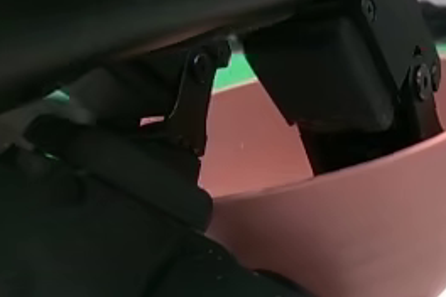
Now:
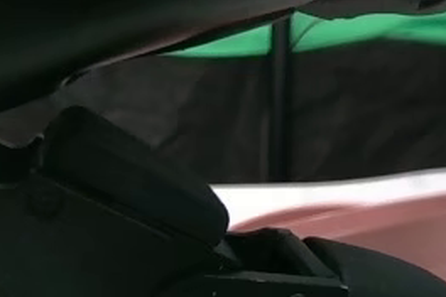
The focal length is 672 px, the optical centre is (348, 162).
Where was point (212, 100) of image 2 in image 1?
hidden
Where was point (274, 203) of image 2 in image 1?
hidden
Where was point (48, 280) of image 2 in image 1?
on the gripper
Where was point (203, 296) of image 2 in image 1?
on the gripper
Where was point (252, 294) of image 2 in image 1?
on the gripper
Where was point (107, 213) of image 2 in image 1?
on the gripper
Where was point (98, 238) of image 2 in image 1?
on the gripper
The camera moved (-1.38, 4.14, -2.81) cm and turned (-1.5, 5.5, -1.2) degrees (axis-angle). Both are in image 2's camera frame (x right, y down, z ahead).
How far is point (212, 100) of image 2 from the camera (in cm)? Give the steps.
Same point in image 1: hidden, so can't triangulate
Estimated depth ~ 76.8 cm
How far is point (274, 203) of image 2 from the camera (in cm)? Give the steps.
Same point in image 1: hidden, so can't triangulate
Estimated depth ~ 50.6 cm
